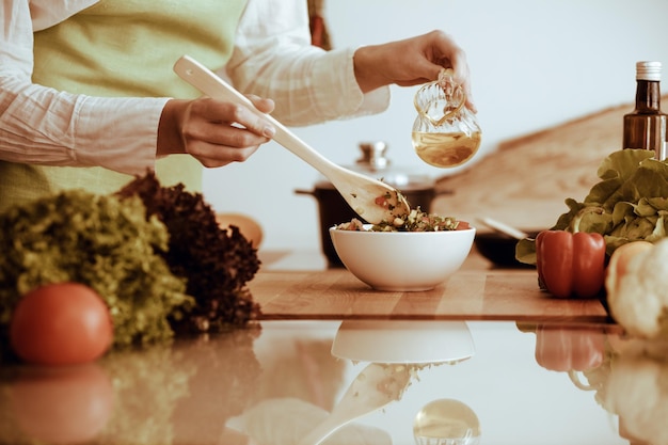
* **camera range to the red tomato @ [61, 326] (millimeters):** 1167
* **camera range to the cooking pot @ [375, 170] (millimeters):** 2245
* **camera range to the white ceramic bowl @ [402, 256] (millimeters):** 1548
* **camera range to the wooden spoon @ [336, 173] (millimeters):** 1588
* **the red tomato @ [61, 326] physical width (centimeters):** 8.2
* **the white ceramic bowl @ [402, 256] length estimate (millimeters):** 137
